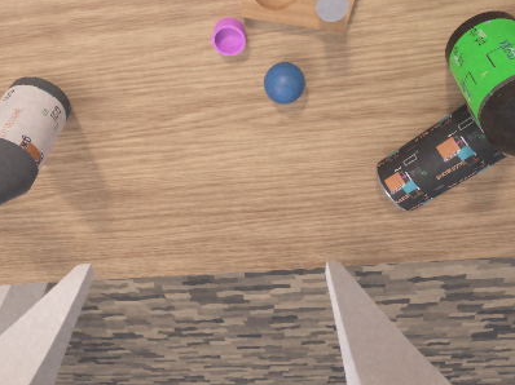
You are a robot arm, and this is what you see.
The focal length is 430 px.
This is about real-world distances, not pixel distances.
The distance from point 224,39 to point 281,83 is 6.8 cm.
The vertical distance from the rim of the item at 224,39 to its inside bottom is 1.2 cm.
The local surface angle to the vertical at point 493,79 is 0°.
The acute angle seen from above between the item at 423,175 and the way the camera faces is 38°.
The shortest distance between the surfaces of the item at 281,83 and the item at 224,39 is 3.2 cm.
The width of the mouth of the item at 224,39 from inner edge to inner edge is 2.5 cm.
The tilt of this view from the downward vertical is 48°.
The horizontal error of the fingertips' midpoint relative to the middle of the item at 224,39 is 10.0 cm.
